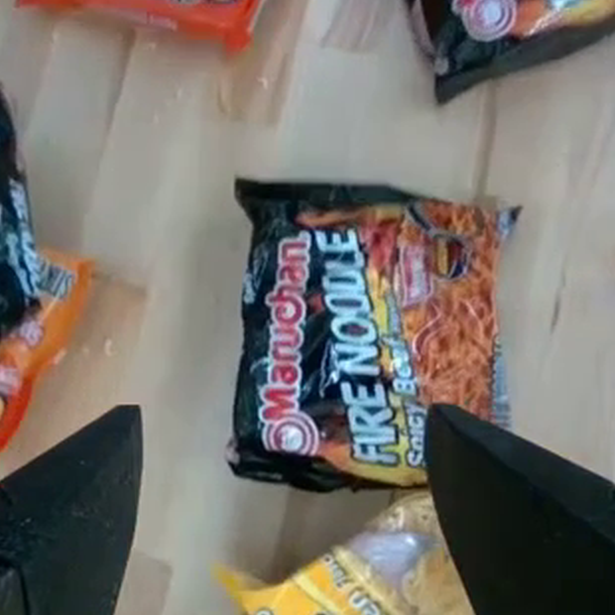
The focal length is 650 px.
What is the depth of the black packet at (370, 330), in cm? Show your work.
Physical span ≈ 13.2 cm
Endpoints: (363, 487), (377, 186)
Span in pixels = √((377 − 363)² + (487 − 186)²) = 301 px
Distance from the camera = focal length × physical span / span in pixels = 650 × 13.2 / 301 = 28.5 cm
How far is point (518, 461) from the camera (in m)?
0.082
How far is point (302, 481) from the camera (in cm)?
27.5
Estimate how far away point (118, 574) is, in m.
0.093
